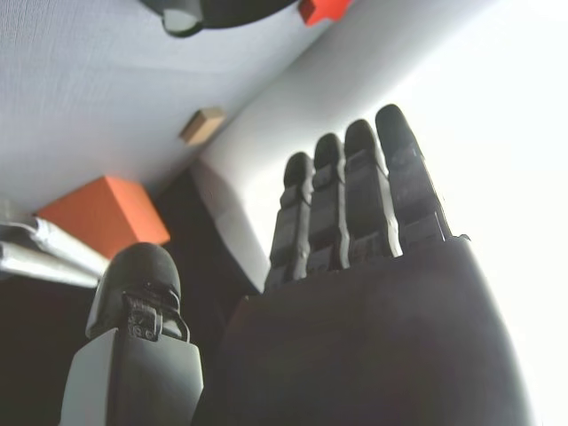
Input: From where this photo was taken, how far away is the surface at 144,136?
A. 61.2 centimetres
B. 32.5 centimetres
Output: B
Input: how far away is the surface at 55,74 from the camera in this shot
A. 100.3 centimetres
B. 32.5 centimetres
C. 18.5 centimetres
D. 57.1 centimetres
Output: C
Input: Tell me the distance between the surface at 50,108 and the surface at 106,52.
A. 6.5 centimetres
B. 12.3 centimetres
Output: A
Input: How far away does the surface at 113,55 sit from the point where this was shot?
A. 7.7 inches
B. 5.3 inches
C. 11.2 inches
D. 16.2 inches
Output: A
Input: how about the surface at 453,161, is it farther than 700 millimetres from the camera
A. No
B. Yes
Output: A
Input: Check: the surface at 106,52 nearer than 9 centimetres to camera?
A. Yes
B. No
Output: B
